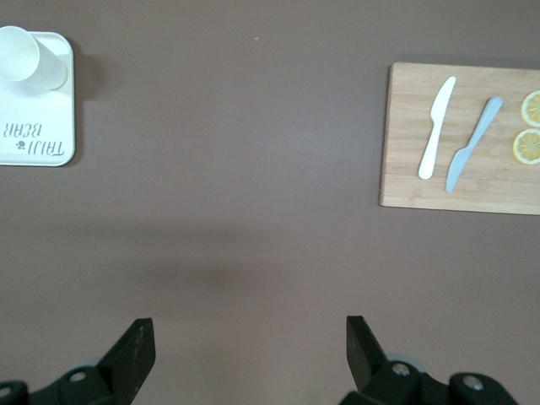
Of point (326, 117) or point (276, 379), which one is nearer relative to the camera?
point (326, 117)

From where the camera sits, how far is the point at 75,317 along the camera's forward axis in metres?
0.59

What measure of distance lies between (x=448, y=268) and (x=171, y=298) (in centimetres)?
49.6

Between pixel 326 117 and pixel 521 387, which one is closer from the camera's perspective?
pixel 326 117

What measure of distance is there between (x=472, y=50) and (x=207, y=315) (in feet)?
2.12

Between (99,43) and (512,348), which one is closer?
(99,43)

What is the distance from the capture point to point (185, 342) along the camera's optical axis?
23.28 inches

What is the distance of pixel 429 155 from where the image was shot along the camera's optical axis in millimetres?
544

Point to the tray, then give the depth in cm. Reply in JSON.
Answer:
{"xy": [38, 126], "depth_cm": 55.0}

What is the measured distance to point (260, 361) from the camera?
0.59 metres

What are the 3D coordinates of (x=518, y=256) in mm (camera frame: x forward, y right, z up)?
(572, 436, -94)

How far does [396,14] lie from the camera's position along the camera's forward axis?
1.760 ft

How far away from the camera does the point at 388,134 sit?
0.55 metres

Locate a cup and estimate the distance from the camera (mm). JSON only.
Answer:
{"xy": [29, 57], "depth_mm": 494}

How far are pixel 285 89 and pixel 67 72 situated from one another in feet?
1.20

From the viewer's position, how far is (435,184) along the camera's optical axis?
55.2 cm

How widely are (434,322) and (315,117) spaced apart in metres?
0.42

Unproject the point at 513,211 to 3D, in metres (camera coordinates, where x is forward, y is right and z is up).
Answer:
(0.558, 0.416, -0.013)

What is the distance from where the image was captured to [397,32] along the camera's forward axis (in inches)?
21.22
